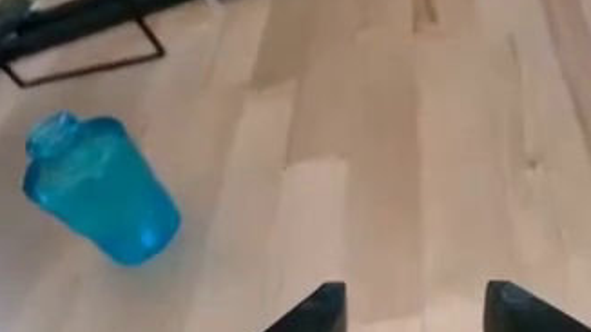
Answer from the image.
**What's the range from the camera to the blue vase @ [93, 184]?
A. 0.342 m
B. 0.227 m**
A

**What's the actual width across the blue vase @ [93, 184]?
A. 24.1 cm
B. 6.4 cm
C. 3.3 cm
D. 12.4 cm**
B

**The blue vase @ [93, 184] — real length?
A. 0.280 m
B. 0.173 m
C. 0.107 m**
C

